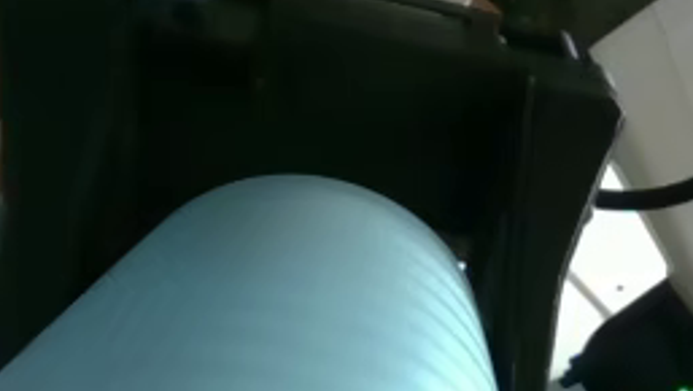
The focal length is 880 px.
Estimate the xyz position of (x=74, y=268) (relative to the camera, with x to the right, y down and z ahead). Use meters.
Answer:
(-0.039, 0.011, 0.138)

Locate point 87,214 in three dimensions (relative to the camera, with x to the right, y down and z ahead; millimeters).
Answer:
(-38, 3, 143)

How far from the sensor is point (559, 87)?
161 mm

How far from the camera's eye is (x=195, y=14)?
0.539 feet

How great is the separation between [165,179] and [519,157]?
62 millimetres

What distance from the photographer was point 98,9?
0.159 m

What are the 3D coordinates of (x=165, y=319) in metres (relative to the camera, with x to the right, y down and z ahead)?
(-0.018, 0.013, 0.096)

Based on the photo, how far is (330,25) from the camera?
16.2cm

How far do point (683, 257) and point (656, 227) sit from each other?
1.9 centimetres

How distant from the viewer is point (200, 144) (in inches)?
6.49

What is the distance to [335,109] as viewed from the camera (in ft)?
0.544

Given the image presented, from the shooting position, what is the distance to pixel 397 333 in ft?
0.327

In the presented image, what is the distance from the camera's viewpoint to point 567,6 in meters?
0.255

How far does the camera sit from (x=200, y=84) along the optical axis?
0.537ft
